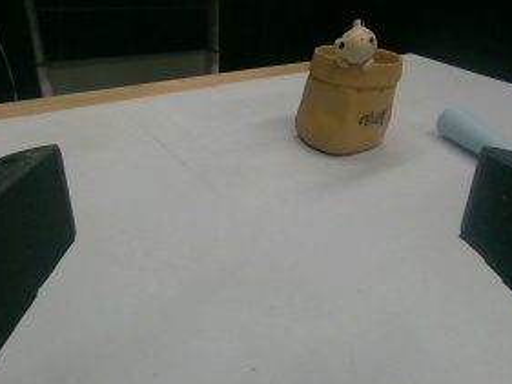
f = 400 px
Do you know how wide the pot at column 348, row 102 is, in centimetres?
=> The pot at column 348, row 102 is approximately 7.3 centimetres in width.
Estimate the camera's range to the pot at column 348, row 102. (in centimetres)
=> The depth at the pot at column 348, row 102 is 31.4 centimetres.
